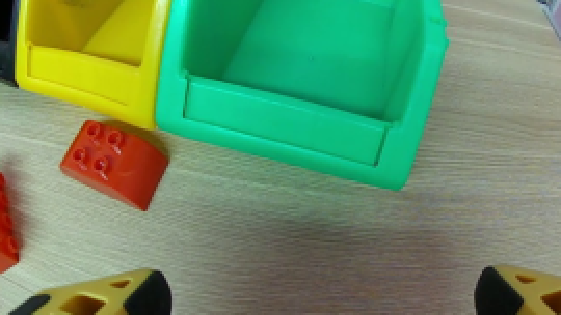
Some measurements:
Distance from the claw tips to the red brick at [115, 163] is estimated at 12.7 centimetres.
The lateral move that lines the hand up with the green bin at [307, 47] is 0.9 centimetres to the left.
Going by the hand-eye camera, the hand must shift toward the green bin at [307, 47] up.
